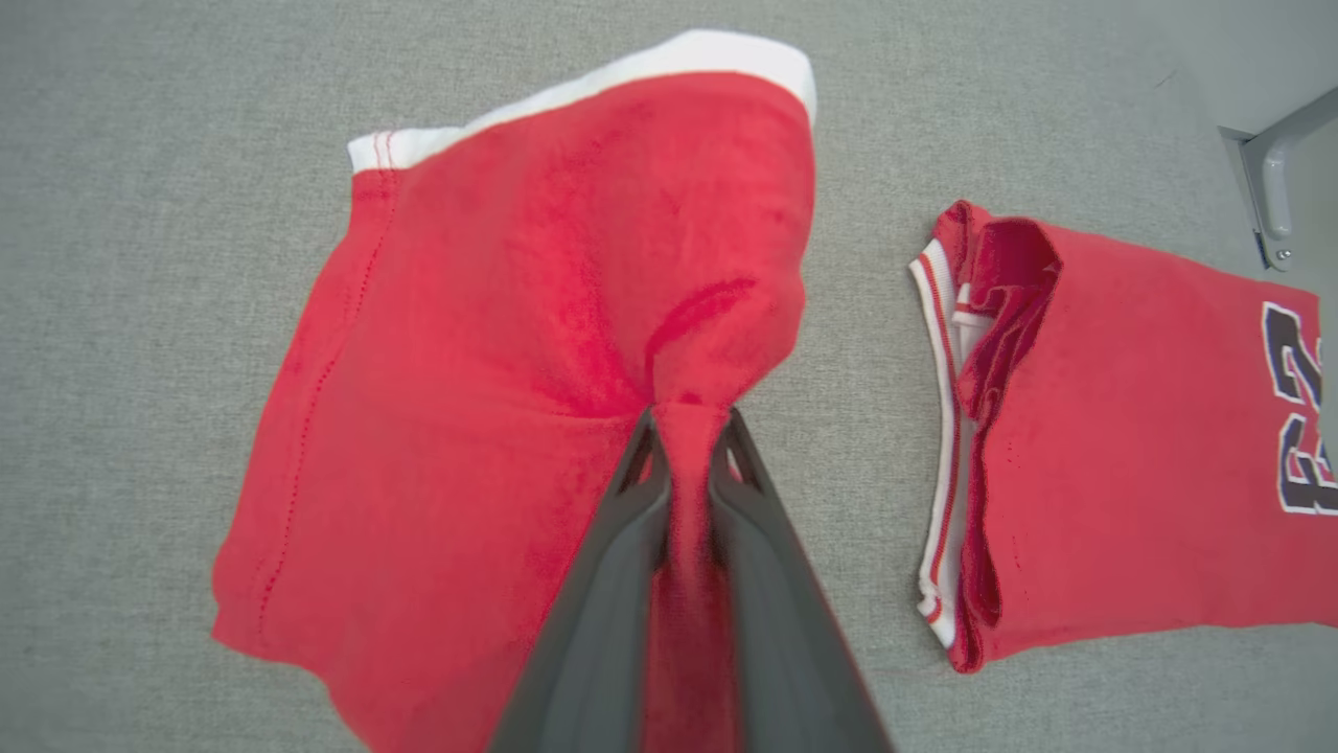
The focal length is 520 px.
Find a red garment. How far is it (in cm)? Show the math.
Pixel: (1135, 477)
Edge pixels: (1121, 243), (1131, 632)
Size in pixels = √((1131 - 1121)² + (632 - 243)²) = 389 px
Real size ≈ 14.5 cm
Distance = focal length × real size / size in pixels = 520 × 14.5 / 389 = 19.4 cm
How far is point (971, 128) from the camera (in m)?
0.249
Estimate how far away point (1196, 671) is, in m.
0.207
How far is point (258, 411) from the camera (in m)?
0.182
